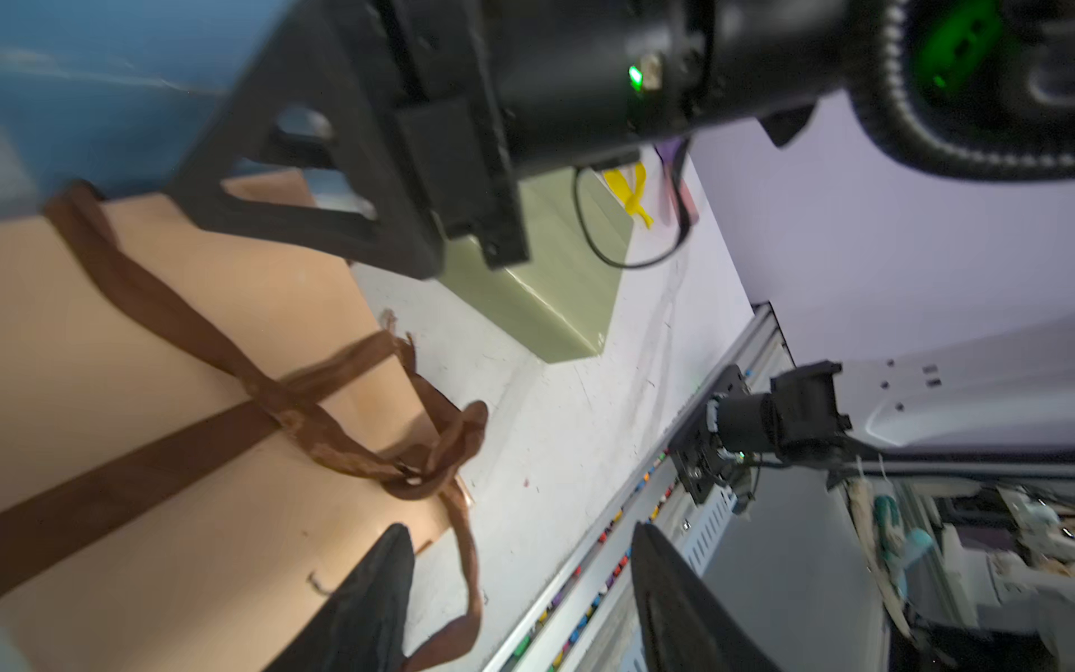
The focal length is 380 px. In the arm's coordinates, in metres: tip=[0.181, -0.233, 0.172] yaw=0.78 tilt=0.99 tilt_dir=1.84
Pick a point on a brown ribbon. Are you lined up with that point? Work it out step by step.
Brown ribbon: pixel (305, 415)
Spot straight below the gripper: (403, 517)
Gap right in the picture ≈ -0.045 m
Gap up in the picture ≈ 0.036 m
Picture right, in the arm's axes = (cos(yaw), sin(yaw)) = (cos(0.78), sin(0.78)) = (0.711, 0.703)
Picture up, in the arm's axes = (-sin(yaw), cos(yaw)) = (-0.703, 0.711)
Move = gap right * picture right + gap up * picture up = -0.045 * (0.711, 0.703) + 0.036 * (-0.703, 0.711) = (-0.057, -0.006) m
Target = tip + move = (0.181, -0.233) + (-0.057, -0.006) = (0.124, -0.239) m
Distance to move = sqrt((-0.057)^2 + (-0.006)^2) = 0.057 m
Lined up (within 0.02 m)? 0.057 >= 0.02, so no
